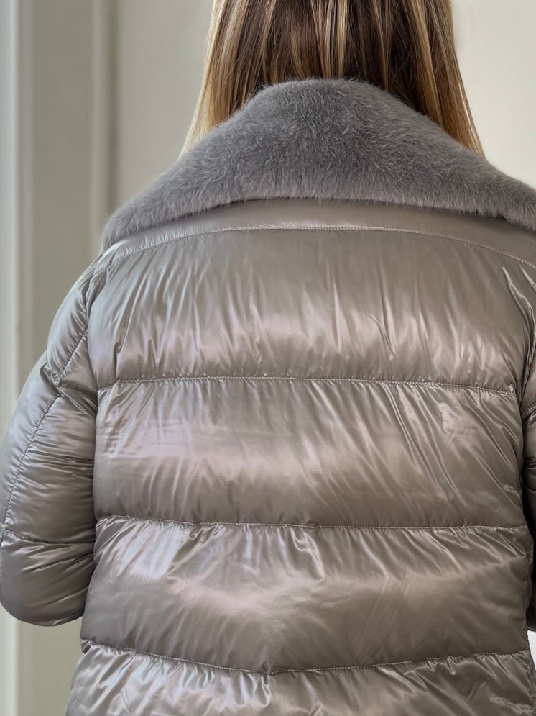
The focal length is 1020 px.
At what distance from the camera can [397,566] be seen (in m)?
0.77

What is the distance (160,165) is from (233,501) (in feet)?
3.72

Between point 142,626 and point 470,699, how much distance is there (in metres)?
0.27

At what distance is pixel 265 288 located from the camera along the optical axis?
2.59ft

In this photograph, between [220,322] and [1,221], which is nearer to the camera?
[220,322]

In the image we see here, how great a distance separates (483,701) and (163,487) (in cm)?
31

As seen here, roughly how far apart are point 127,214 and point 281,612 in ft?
1.15

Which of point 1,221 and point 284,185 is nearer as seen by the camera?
point 284,185

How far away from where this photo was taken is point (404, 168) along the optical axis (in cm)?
78

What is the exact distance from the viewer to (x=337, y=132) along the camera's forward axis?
2.59 ft

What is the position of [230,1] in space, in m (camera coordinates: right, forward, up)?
(-0.03, 0.91, 0.31)

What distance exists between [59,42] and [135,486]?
1.11m

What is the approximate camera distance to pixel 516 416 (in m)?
0.78

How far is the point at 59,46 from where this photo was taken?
1.72 metres

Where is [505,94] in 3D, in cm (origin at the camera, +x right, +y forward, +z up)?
(35, 150, 39)

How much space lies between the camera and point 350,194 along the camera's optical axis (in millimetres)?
779

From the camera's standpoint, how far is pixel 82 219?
1.79 meters

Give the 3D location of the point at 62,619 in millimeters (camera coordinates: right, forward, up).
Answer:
(-195, 979, -249)

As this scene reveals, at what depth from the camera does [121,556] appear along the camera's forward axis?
84 cm

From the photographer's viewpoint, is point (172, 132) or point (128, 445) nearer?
point (128, 445)

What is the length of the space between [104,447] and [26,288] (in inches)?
35.2
